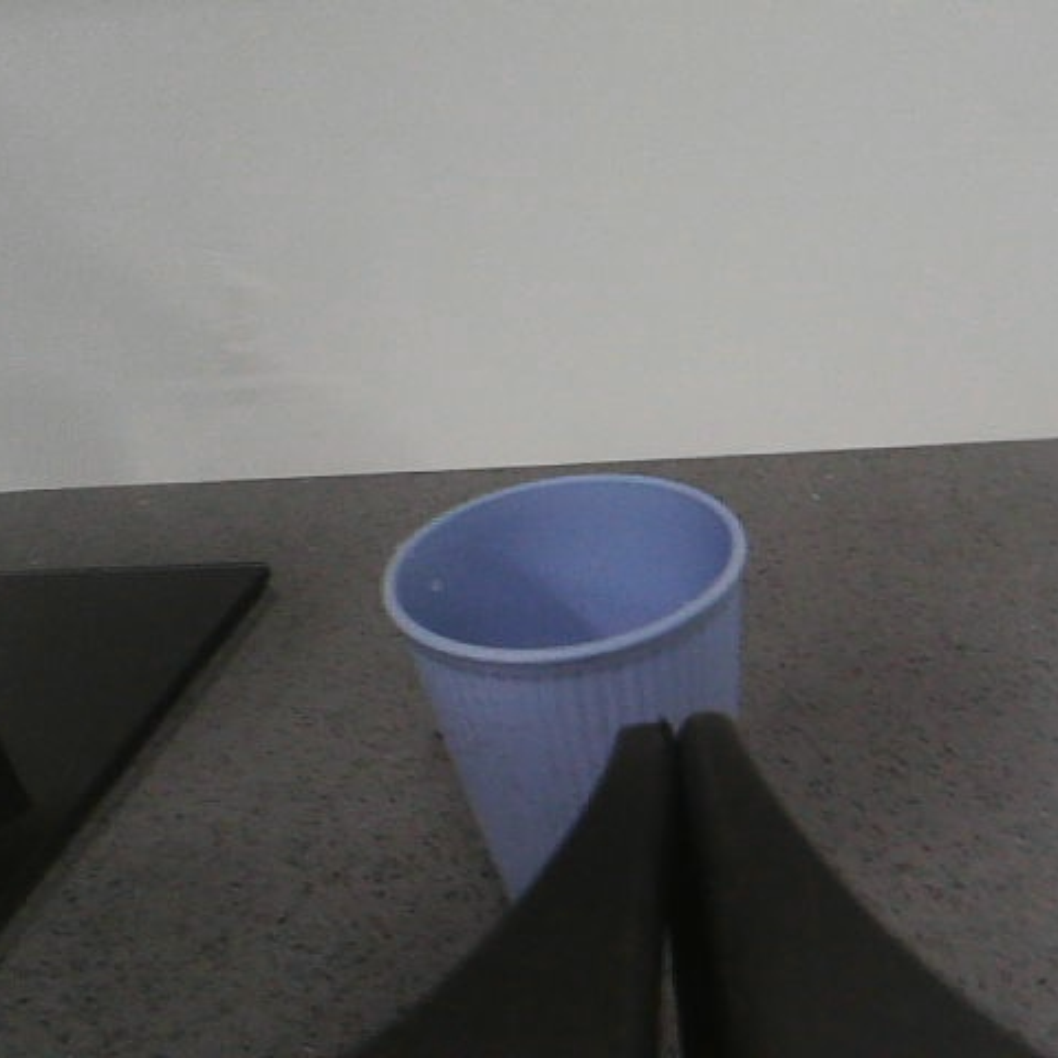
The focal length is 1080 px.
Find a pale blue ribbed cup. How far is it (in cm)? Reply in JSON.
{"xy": [569, 607], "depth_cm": 29.5}
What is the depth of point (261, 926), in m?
0.30
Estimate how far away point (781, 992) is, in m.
0.06
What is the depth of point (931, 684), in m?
0.37
